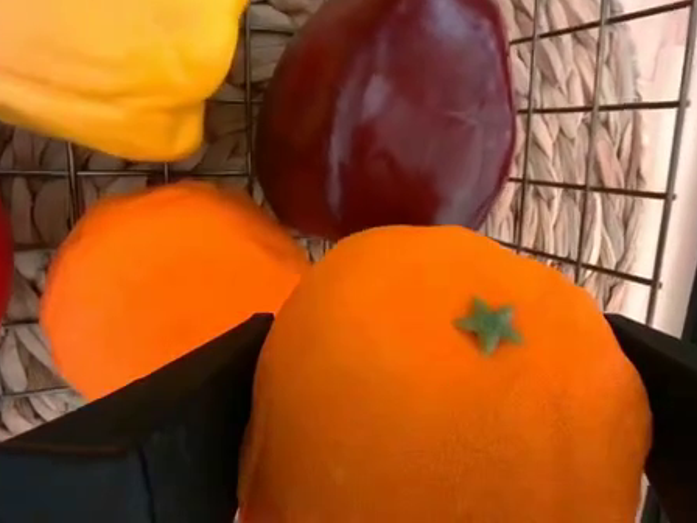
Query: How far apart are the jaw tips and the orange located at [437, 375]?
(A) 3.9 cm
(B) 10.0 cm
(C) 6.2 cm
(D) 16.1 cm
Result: A
